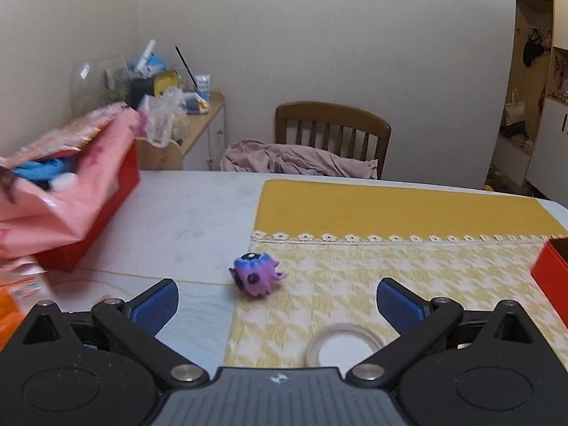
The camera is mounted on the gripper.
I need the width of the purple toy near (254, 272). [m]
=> about 0.050 m
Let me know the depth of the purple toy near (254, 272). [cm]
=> about 32.1 cm
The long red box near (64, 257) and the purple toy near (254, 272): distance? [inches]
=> about 10.6 in
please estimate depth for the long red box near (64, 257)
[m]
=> about 0.346 m
